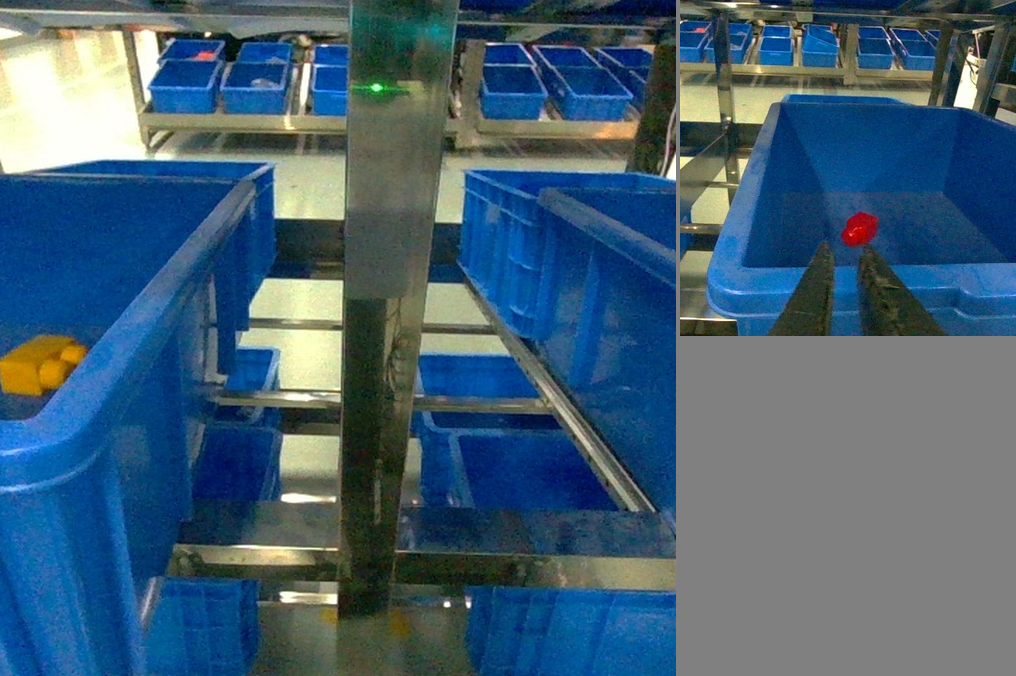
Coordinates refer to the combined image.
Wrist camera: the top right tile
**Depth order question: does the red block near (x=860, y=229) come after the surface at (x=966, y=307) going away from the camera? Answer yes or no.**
Yes.

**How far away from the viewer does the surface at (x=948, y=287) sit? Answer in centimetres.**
16.1 centimetres.

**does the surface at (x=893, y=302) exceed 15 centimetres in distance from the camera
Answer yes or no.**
No.

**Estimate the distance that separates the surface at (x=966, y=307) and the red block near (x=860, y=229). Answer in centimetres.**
33.2 centimetres.

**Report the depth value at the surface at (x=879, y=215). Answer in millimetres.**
576 millimetres.

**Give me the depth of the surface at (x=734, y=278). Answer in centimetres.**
15.1 centimetres.

